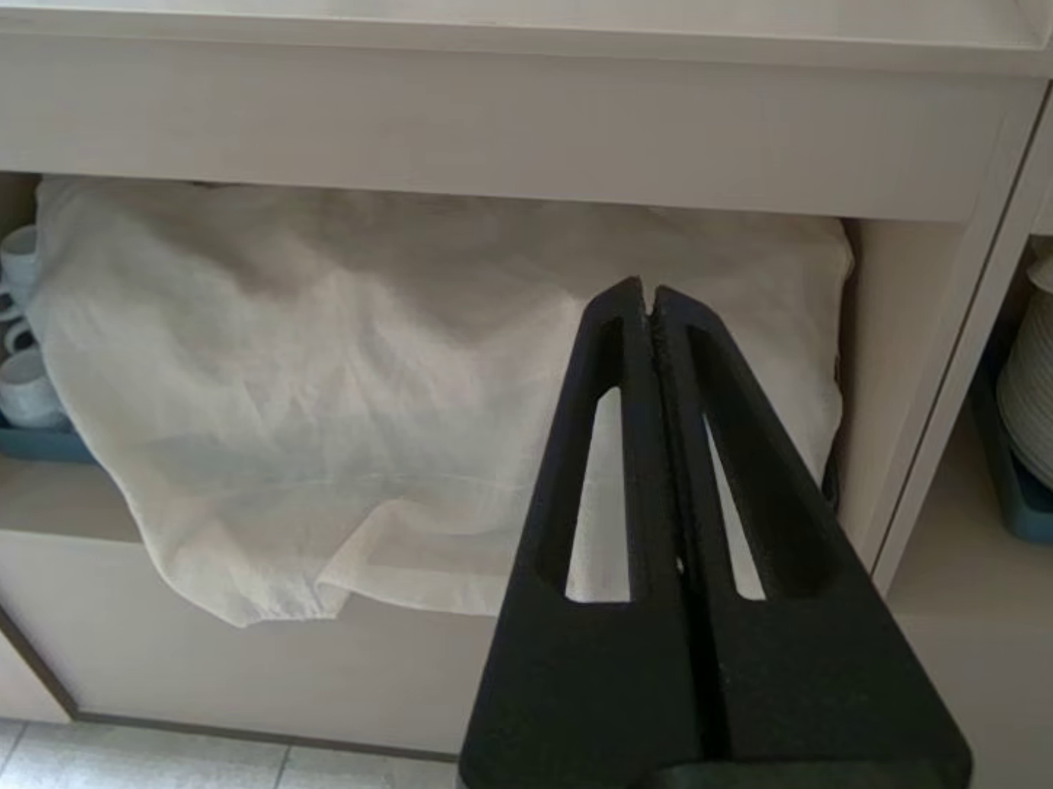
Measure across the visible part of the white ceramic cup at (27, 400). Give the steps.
True size ≈ 7.2 cm
Opposite edges: (10, 357), (38, 428)
Apparent size = √((38 − 10)² + (428 − 357)²) = 76 px
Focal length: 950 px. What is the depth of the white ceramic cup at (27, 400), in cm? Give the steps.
Distance from the camera = focal length × true size ÷ apparent size = 950 × 7.2 ÷ 76 = 90.0 cm
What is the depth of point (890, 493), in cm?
68.3
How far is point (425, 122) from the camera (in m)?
0.509
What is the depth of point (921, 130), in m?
0.480
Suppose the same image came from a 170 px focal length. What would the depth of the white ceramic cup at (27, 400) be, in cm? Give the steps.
Distance from the camera = focal length × true size ÷ apparent size = 170 × 7.2 ÷ 76 = 16.1 cm
